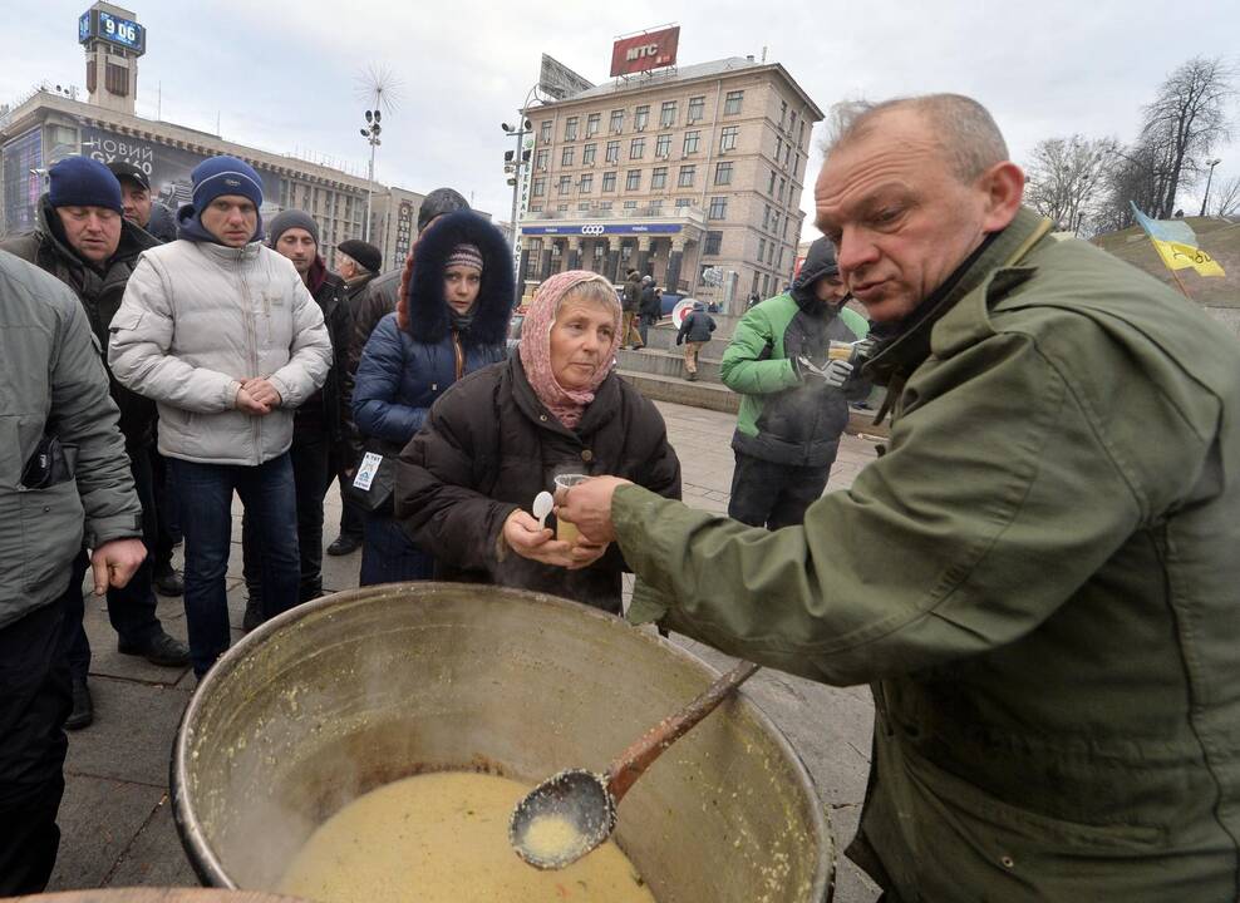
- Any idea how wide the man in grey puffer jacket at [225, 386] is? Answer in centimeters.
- roughly 70.4 centimeters
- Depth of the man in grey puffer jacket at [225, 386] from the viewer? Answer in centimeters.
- roughly 259.3 centimeters
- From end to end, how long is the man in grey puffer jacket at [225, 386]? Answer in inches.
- roughly 67.7 inches
